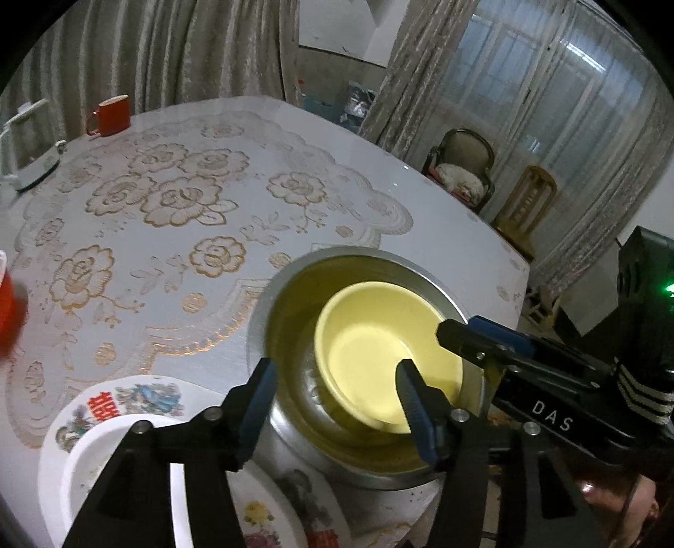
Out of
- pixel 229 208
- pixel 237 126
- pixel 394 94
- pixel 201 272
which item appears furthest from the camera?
pixel 394 94

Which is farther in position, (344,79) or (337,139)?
(344,79)

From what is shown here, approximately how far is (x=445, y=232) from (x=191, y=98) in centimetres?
185.2

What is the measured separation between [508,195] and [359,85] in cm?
182.2

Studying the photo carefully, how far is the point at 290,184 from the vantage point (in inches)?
13.56

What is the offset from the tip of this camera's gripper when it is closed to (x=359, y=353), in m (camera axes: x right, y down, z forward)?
(0.021, 0.014, 0.075)

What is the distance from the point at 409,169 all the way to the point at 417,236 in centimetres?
26.4

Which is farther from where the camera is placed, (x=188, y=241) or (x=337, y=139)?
(x=337, y=139)

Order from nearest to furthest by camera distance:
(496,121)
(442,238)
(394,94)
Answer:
(442,238), (496,121), (394,94)

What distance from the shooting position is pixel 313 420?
0.15 m

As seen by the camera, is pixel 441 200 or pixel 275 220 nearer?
pixel 275 220

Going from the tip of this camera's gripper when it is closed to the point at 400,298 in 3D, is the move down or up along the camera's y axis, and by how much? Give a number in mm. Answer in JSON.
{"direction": "up", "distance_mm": 31}

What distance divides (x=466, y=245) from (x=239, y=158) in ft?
1.32

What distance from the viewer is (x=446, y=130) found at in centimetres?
183.8

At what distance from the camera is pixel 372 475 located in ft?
0.36

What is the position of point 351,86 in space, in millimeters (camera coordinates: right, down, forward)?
(170, -2132, 2031)

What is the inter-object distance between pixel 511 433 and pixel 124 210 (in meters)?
0.40

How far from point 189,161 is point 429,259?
1.292ft

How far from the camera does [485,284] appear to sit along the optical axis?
336 mm

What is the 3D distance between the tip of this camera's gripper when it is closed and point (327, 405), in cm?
4.9

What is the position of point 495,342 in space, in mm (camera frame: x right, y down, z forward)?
(91, 28, 124)

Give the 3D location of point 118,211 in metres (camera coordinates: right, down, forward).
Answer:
(-0.274, -0.104, 0.230)

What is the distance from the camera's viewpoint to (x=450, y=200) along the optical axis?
48.1 cm

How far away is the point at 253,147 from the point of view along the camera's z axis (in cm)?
39.6

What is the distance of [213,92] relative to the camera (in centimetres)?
122.6

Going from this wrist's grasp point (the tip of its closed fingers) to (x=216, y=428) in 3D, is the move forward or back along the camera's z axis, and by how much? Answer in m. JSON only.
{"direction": "back", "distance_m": 0.063}

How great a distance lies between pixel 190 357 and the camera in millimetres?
170
